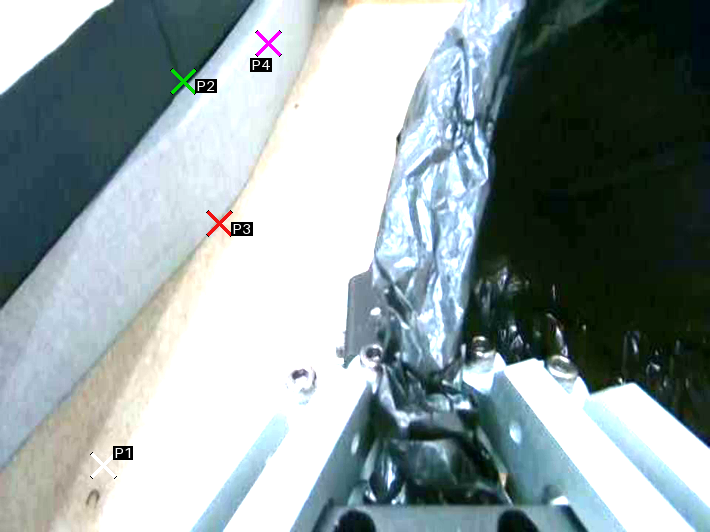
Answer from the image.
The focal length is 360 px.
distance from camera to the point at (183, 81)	0.56 m
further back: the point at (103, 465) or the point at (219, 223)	The point at (219, 223)
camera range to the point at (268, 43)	0.74 m
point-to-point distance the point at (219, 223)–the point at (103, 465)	0.35 m
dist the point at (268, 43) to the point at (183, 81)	0.24 m
